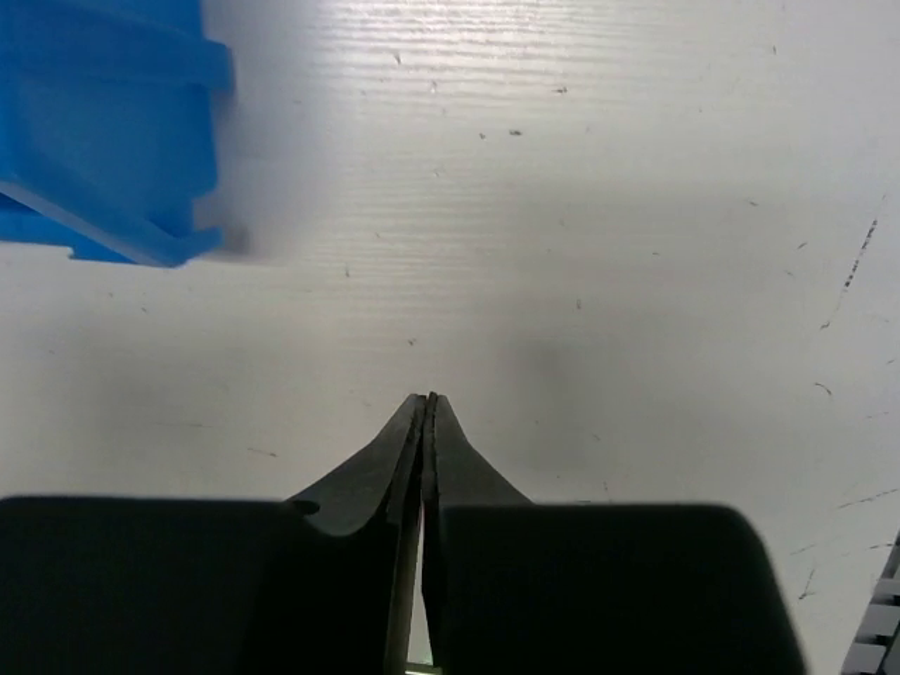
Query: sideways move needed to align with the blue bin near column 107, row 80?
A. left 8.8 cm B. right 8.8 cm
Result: A
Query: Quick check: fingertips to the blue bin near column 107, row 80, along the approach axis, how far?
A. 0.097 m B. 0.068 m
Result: B
